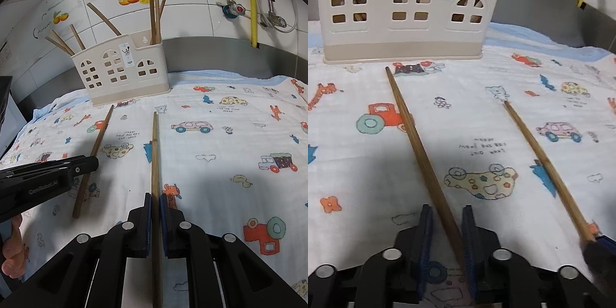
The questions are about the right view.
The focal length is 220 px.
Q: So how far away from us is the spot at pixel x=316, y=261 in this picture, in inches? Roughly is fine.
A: The camera is 4 in from the spot at pixel x=316, y=261.
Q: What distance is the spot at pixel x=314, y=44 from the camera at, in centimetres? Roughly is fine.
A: 22 cm.
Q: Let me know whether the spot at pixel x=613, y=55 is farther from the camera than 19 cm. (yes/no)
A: yes
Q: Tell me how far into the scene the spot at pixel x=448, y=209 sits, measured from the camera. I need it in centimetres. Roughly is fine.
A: It's about 13 cm away.
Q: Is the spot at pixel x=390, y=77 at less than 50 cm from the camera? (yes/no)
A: yes
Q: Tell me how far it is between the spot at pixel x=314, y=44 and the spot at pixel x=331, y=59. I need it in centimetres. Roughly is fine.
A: Roughly 7 cm in a straight line.
